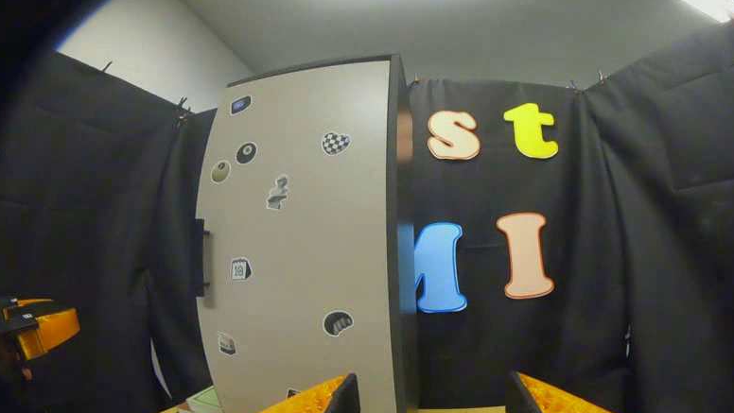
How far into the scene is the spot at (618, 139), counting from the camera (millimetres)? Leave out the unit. 744
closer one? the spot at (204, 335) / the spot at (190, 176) spot at (204, 335)
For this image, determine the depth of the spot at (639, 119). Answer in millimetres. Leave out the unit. 634
